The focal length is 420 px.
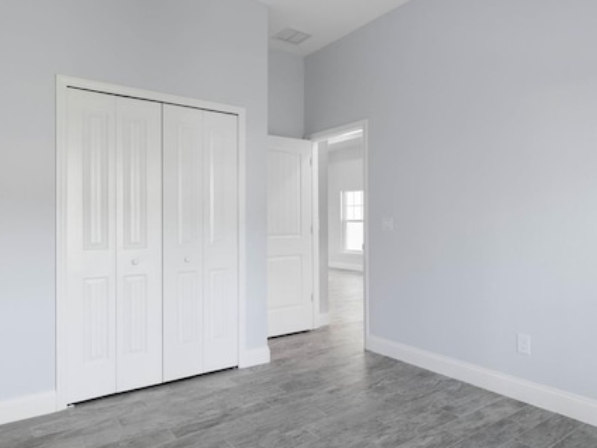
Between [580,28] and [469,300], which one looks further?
[469,300]

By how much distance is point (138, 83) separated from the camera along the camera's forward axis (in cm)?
309

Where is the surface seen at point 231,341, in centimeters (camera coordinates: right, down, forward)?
(-56, 99, 350)

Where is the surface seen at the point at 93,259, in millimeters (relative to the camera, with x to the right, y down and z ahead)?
(-1401, 249, 2863)

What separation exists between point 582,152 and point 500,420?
1.73m

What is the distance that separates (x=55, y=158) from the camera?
274cm

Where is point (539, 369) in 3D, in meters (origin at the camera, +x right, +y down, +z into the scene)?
(1.62, 0.98, 2.80)

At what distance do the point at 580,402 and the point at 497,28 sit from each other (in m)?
2.58

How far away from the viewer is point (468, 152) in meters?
3.26

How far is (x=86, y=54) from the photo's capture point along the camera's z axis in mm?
2882

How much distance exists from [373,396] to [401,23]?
3146mm

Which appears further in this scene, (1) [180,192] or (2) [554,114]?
(1) [180,192]

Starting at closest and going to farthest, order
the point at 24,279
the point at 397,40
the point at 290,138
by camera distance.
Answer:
the point at 24,279 < the point at 397,40 < the point at 290,138

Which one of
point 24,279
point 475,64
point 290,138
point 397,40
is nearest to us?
point 24,279

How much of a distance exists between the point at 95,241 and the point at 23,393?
104 cm

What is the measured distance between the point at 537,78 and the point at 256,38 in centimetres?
224

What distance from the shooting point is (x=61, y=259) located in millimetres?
2736

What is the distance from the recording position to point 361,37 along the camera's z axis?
4.22 metres

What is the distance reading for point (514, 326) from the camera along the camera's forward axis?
9.70ft

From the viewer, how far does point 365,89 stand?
4145mm

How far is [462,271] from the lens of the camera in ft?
10.8

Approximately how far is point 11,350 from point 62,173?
1.15m

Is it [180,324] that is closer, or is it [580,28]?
[580,28]
